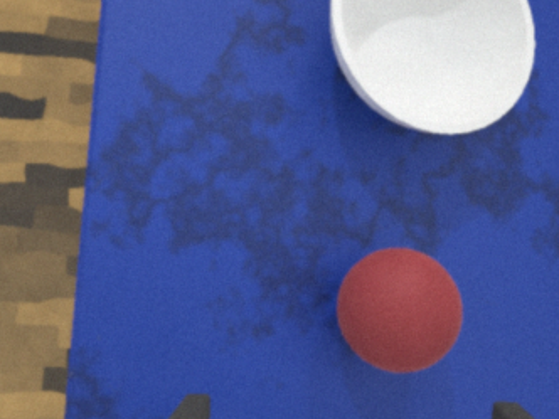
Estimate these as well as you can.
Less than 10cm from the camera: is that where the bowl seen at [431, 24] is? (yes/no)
No
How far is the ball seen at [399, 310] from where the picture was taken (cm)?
I'd say 15.6cm.
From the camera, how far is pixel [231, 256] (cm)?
The depth is 18.3cm.
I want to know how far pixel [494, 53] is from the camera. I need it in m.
Somewhere near 0.203m.
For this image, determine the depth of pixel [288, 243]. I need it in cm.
Approximately 18.9cm.
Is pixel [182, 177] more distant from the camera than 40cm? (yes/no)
No
